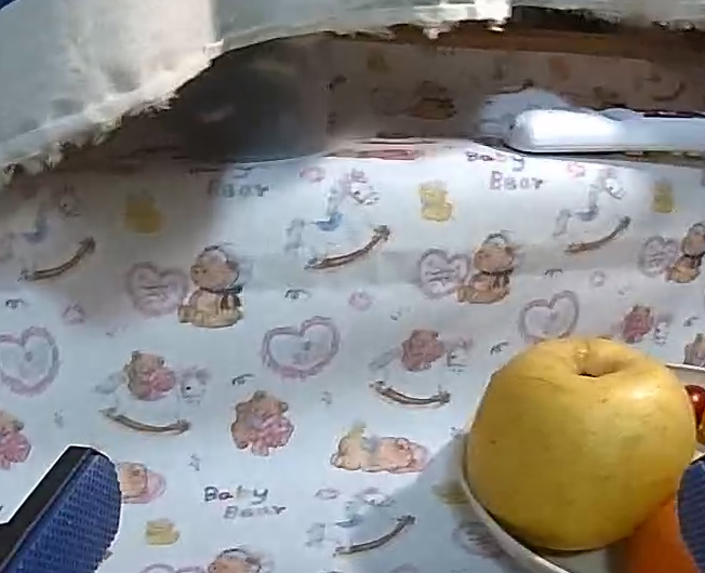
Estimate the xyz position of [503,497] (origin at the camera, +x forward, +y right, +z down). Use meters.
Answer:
(0.228, 0.054, 0.077)

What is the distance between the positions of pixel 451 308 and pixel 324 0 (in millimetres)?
158

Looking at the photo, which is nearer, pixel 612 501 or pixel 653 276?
pixel 612 501

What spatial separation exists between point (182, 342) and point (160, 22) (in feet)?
0.489

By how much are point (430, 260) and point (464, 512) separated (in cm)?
11.8

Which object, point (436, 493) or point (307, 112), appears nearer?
point (436, 493)

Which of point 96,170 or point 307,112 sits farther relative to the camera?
point 307,112

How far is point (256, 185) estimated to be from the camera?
0.293 meters

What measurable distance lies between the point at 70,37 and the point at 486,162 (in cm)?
20.5

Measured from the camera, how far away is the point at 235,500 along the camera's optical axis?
0.296 meters

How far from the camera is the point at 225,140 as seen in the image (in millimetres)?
309

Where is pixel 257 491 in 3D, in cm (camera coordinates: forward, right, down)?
(30.2, -4.5, 9.7)

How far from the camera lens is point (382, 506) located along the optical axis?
0.289m

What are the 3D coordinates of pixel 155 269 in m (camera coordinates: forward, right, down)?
(0.287, -0.088, -0.007)

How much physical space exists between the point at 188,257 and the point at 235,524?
0.120m

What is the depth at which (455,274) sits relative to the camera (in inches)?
12.48

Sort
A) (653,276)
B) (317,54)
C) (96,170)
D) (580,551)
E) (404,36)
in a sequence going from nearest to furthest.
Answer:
(580,551)
(96,170)
(317,54)
(653,276)
(404,36)

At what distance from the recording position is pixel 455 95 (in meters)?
0.413

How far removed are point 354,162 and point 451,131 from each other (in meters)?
0.106

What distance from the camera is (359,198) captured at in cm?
29.9

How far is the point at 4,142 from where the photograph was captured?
18.2 cm

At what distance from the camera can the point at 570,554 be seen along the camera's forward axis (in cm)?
23.4

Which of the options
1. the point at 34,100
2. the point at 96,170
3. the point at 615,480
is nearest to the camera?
the point at 34,100
